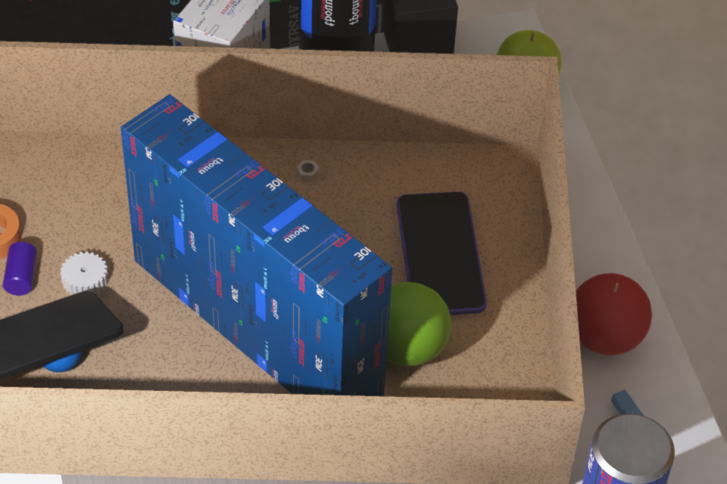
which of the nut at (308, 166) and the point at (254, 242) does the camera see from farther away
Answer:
That would be the nut at (308, 166).
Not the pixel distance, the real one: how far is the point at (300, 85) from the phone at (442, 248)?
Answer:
Straight line: 0.21 meters.
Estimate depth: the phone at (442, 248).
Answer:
Estimated at 1.74 meters.
